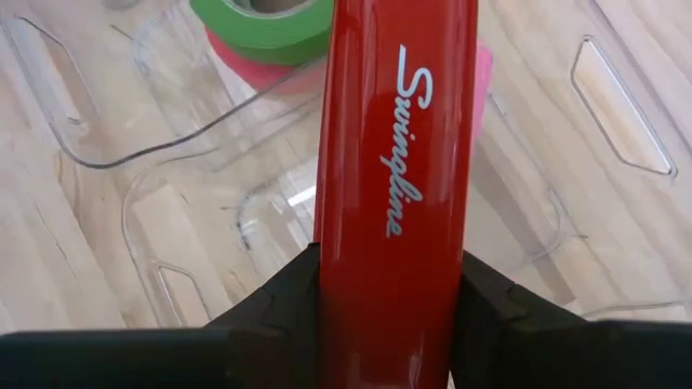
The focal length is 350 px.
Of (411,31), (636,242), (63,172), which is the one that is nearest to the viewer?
(411,31)

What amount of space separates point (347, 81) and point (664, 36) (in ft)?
1.007

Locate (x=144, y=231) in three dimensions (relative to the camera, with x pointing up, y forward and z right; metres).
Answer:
(-0.030, 0.295, -0.169)

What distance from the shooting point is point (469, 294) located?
0.245ft

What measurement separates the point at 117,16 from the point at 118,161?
0.131 meters

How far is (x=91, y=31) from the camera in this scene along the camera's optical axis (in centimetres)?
31.3

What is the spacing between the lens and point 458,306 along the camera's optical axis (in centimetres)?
7.9

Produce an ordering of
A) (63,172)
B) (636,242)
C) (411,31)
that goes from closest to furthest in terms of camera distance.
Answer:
(411,31) < (636,242) < (63,172)

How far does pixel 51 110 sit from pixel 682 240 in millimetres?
517

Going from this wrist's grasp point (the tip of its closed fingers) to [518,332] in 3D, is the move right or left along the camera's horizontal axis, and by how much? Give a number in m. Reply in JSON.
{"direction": "right", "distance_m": 0.019}

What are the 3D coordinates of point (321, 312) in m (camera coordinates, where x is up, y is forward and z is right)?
(-0.025, 0.075, -0.005)

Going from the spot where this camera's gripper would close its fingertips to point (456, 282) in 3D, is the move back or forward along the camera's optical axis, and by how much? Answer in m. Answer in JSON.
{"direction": "back", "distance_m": 0.031}

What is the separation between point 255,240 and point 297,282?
0.217m

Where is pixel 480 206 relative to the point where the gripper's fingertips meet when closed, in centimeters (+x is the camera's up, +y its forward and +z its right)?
(1.1, 15.1, 9.1)

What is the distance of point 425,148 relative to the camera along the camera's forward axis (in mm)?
68

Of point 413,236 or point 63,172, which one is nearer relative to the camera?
point 413,236

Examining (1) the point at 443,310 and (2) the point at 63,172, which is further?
(2) the point at 63,172

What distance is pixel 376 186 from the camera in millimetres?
70

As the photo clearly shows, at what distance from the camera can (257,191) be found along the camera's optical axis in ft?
0.932

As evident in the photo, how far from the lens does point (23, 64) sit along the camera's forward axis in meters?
0.321

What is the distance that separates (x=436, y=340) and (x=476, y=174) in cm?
21.0

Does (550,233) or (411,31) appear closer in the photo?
(411,31)

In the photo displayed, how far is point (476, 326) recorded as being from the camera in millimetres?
72

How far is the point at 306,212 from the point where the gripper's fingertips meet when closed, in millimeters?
173

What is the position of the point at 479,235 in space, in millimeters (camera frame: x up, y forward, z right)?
(-28, 259, 101)

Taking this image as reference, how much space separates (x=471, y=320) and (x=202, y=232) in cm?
25.9

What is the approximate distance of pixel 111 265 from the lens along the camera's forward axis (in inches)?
11.72
